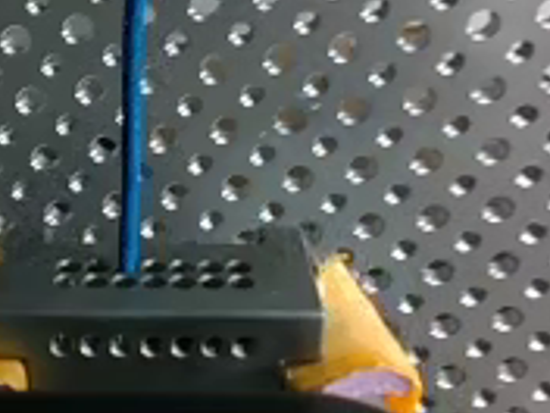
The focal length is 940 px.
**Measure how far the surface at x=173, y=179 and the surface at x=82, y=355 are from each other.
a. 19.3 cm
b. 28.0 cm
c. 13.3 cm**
a

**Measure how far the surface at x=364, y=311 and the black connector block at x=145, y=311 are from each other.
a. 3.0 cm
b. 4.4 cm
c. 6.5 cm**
a

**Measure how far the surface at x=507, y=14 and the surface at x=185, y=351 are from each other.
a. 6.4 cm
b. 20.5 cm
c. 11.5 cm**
b

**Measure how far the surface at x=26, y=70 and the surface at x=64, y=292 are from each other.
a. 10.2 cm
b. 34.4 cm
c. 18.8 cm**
c

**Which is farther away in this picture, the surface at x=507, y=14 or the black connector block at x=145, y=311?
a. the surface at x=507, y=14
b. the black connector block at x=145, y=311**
a

